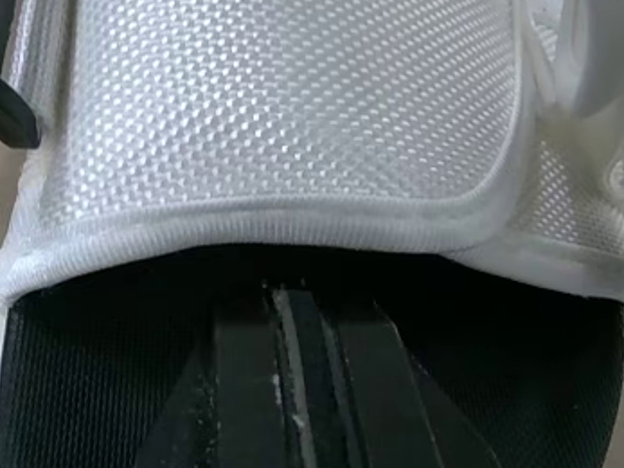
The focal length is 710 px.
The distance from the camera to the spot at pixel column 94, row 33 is 0.083m.
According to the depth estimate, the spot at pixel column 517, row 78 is 0.109m from the camera.
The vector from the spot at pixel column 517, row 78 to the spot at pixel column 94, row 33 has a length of 0.062m.
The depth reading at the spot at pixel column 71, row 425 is 0.088m.
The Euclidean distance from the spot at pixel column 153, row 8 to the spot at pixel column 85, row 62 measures 0.010m.
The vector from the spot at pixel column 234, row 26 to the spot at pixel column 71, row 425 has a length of 0.055m.
